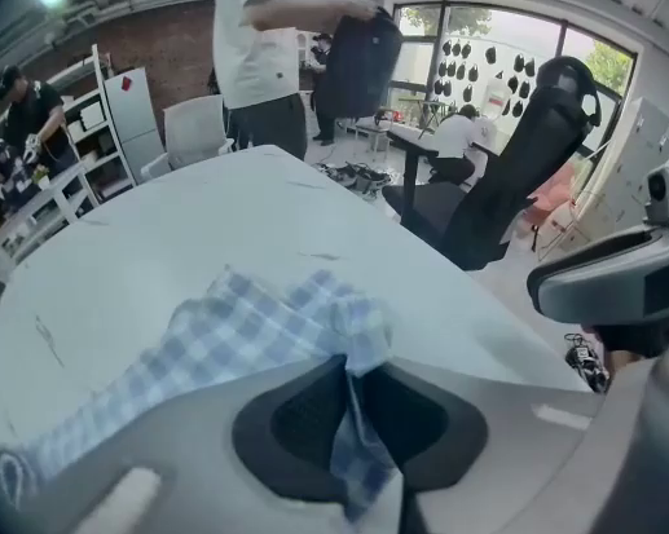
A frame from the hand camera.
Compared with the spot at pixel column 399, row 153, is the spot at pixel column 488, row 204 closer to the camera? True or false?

true

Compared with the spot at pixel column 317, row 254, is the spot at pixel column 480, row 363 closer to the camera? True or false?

true

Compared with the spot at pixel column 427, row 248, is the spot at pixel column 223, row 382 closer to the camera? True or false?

true

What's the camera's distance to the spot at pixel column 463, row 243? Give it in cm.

58.4 cm

